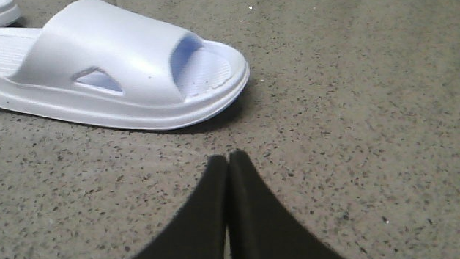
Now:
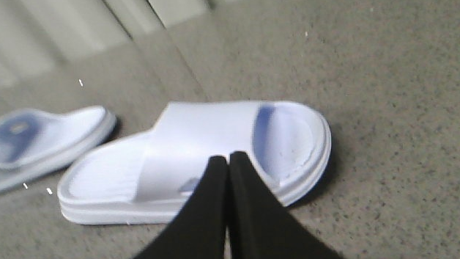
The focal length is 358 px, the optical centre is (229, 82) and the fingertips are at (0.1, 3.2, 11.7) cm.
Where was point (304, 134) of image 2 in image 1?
[223, 70]
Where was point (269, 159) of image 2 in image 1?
[181, 83]
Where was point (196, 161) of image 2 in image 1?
[101, 54]
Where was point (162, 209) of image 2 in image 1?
[45, 98]
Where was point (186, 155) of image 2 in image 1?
[89, 46]
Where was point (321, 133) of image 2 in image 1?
[241, 67]
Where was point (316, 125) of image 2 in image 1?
[238, 62]
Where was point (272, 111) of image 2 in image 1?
[198, 47]
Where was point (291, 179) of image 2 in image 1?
[198, 98]
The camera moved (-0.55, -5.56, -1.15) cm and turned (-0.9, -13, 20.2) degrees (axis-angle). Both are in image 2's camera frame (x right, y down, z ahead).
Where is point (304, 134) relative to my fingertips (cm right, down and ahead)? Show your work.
In image 1: (223, 70)
Lens distortion: small
Corrected for the turn = (223, 70) rotated by (0.9, 13, -20.2) degrees = (299, 53)
Shift in y = 53 − 134 = -81 px
Pixels from centre = 53 − 82 = -29 px
Depth = (focal length × move down − pixels from centre × move ahead) ÷ shift = (358 × (-5.56) − (-29) × (-1.15)) ÷ (-81) = (-1990.48 − 33.35) ÷ (-81) = -2023.83 ÷ (-81) = 25.0 cm
Right of the camera = (x − centre x) × depth ÷ focal length = (304 − 229) × 25.0 ÷ 358 = 5.2 cm
Down from the camera = (y − centre y) × depth ÷ focal length = (134 − 82) × 25.0 ÷ 358 = 3.6 cm
Offset = (right, down, depth) − fingertips = (5.2, 3.6, 25.0) − (0.1, 3.2, 11.7) = (5.1, 0.4, 13.3) cm
If I closed now, would that point be between the fingertips? no
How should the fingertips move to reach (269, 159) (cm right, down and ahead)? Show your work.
In image 1: (181, 83)
Lens distortion: small
Corrected for the turn = (181, 83) rotated by (0.9, 13, -20.2) degrees = (263, 80)
Shift in y = 80 − 159 = -79 px
Pixels from centre = 80 − 82 = -2 px
Depth = (focal length × move down − pixels from centre × move ahead) ÷ shift = (358 × (-5.56) − (-2) × (-1.15)) ÷ (-79) = (-1990.48 − 2.3) ÷ (-79) = -1992.78 ÷ (-79) = 25.2 cm
Right of the camera = (x − centre x) × depth ÷ focal length = (269 − 229) × 25.2 ÷ 358 = 2.8 cm
Down from the camera = (y − centre y) × depth ÷ focal length = (159 − 82) × 25.2 ÷ 358 = 5.4 cm
Offset = (right, down, depth) − fingertips = (2.8, 5.4, 25.2) − (0.1, 3.2, 11.7) = (2.7, 2.2, 13.5) cm
If I closed now, would that point be between the fingertips? no
